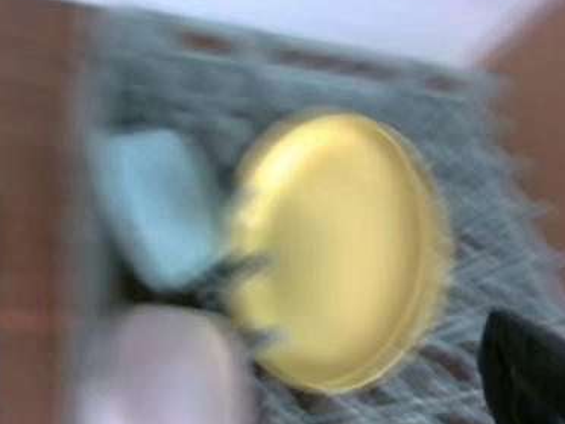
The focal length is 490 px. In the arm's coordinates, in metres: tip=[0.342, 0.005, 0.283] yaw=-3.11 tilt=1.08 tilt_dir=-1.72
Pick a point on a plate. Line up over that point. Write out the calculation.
Plate: pixel (337, 213)
Where the gripper would land: below the image
Error right in the image ≈ 0.145 m
Error up in the image ≈ 0.163 m
Image right, in the arm's axes = (cos(yaw), sin(yaw)) = (cos(-3.11), sin(-3.11)) = (-1.000, -0.032)
Image up, in the arm's axes = (-sin(yaw), cos(yaw)) = (0.032, -1.000)
Move = error right × image right + error up × image up = 0.145 × (-1.000, -0.032) + 0.163 × (0.032, -1.000) = (-0.140, -0.168) m
New position = tip + move = (0.342, 0.005) + (-0.140, -0.168) = (0.202, -0.163) m
Length of the move = √((-0.140)² + (-0.168)²) = 0.219 m
Lined up already (within 0.02 m)? 0.219 ≥ 0.02, so no
